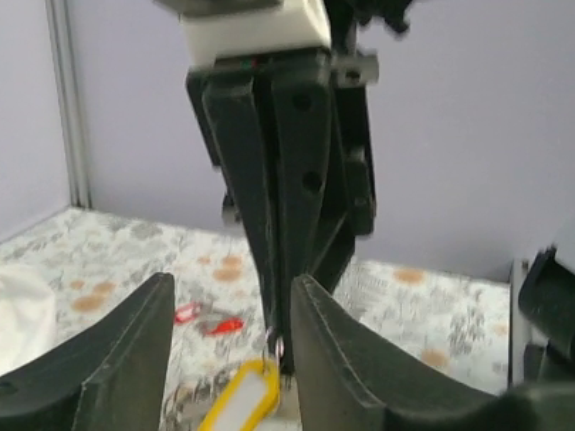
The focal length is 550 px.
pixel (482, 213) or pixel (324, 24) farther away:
pixel (482, 213)
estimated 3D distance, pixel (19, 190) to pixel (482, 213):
0.71 m
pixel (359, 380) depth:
0.08 m
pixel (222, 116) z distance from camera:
0.22 m
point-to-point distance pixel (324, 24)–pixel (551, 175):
0.61 m
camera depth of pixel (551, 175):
0.74 m
